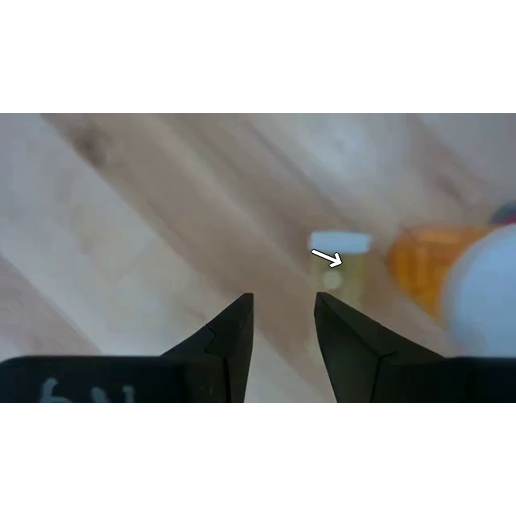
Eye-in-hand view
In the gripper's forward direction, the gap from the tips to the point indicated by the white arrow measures 2.7 centimeters.
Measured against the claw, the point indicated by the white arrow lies right.
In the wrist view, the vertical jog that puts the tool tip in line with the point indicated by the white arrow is 0.8 centimeters up.
